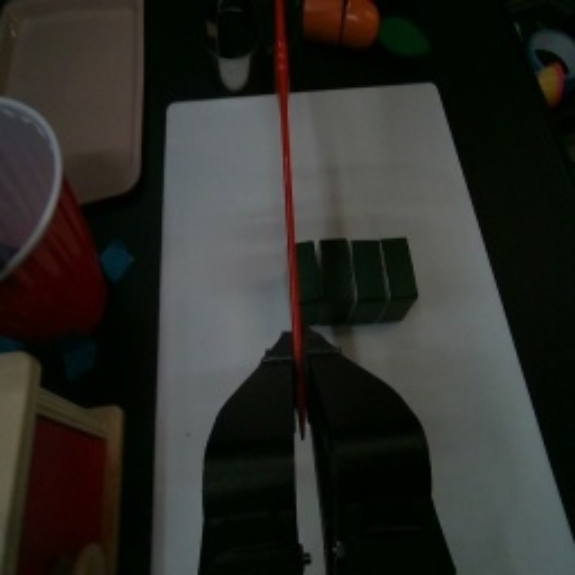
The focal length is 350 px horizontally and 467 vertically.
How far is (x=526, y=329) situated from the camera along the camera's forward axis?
267mm

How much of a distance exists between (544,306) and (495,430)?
0.09 metres

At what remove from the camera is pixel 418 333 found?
0.27 m

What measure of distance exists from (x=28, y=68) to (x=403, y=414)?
0.48m

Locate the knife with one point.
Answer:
(288,180)

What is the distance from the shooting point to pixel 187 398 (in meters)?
0.25

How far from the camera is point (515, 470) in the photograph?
23.2 centimetres

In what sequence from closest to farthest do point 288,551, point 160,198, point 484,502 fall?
point 288,551 → point 484,502 → point 160,198

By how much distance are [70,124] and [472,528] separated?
434 mm

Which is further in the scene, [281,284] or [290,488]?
[281,284]

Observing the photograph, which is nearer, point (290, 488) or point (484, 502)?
point (290, 488)

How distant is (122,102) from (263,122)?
149mm

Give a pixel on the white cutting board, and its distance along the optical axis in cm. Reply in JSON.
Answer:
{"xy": [234, 203], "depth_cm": 31.6}

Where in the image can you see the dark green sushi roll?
[362,279]

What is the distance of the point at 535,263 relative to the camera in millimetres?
288

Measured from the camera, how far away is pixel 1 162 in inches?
8.64

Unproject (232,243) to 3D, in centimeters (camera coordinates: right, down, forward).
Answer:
(-4.9, -2.9, 30.2)

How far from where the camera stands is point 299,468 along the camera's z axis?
0.23m

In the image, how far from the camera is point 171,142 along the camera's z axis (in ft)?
1.12

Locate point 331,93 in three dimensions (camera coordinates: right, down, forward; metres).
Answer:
(0.045, -0.155, 0.365)
